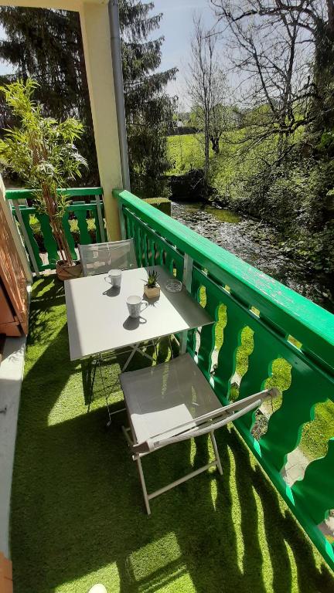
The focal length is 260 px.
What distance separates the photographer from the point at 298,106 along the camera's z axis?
25.1 ft

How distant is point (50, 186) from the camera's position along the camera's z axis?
315 cm

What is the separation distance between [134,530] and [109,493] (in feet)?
0.81

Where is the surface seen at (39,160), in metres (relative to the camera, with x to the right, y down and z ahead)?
(-1.49, -1.58, 3.07)

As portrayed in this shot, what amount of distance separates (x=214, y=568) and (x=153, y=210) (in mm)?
2462

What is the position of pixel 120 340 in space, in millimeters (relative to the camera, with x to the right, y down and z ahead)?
(-272, 259, 1565)

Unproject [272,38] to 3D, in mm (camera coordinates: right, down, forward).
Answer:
(3100, -7597, 7770)

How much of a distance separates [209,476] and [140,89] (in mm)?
11380

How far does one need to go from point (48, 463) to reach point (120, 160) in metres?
3.32

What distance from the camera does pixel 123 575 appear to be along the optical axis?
1332 mm

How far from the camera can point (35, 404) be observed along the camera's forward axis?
2.13m

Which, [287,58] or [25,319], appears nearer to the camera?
[25,319]

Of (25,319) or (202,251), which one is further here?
(25,319)

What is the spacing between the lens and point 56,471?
1.73 metres

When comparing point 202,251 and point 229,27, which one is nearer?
point 202,251

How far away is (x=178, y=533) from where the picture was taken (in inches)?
57.8

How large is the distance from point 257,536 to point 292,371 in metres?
1.04

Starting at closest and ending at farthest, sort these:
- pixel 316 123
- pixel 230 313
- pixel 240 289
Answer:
pixel 240 289, pixel 230 313, pixel 316 123

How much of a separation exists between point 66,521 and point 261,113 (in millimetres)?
10581

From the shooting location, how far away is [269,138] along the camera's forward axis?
854cm

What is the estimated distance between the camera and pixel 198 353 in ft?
7.12

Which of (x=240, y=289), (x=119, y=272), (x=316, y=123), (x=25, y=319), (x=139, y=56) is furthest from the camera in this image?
(x=139, y=56)

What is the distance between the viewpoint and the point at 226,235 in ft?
32.5
